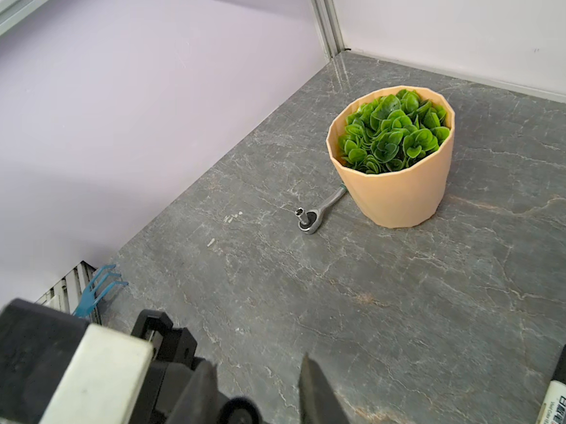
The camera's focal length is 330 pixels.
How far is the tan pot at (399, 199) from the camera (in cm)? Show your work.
Actual size ~ 13.4 cm
Edge pixels: (327, 146), (449, 164)
Size in the image = sqrt((449 - 327)**2 + (164 - 146)**2) = 123 px
Depth = focal length * actual size / size in the image = 330 * 13.4 / 123 = 36.0 cm
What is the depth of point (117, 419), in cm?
8.9
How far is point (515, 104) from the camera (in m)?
0.46
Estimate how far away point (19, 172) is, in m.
0.55
